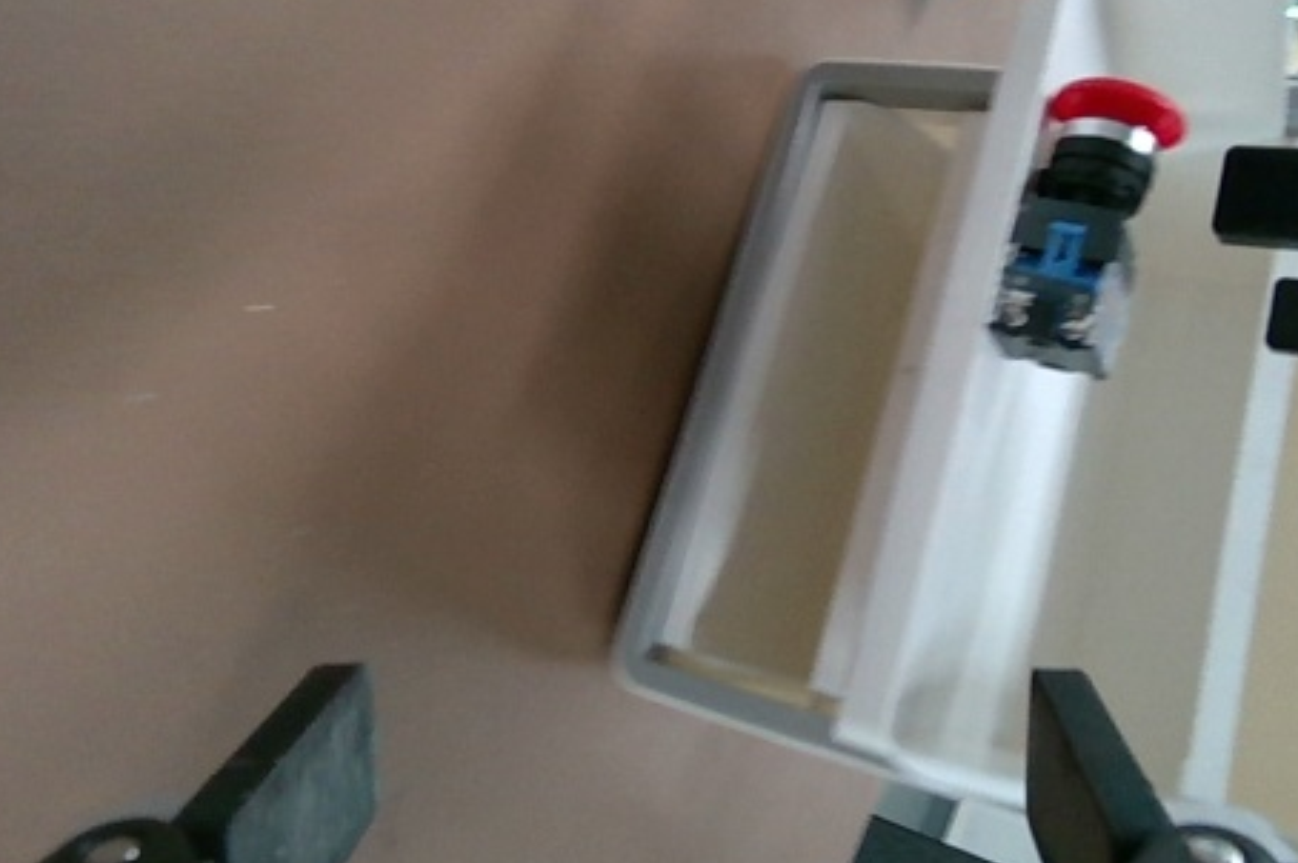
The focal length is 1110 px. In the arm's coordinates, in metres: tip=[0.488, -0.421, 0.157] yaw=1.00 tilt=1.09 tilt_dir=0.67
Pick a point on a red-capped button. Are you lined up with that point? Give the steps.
Red-capped button: at (1096, 98)
Where the gripper would land if lowered straight down: (64, 481)
Error right in the picture: about 0.241 m
Error up in the picture: about 0.052 m
Picture right, in the arm's axes = (cos(yaw), sin(yaw)) = (cos(1.00), sin(1.00)) = (0.540, 0.841)
Picture up, in the arm's axes = (-sin(yaw), cos(yaw)) = (-0.841, 0.540)
Move = error right * picture right + error up * picture up = 0.241 * (0.540, 0.841) + 0.052 * (-0.841, 0.540) = (0.086, 0.231) m
New position = tip + move = (0.488, -0.421) + (0.086, 0.231) = (0.574, -0.190) m
Length of the move = sqrt(0.086^2 + 0.231^2) = 0.246 m
Lined up (within 0.02 m)? 0.246 >= 0.02, so no
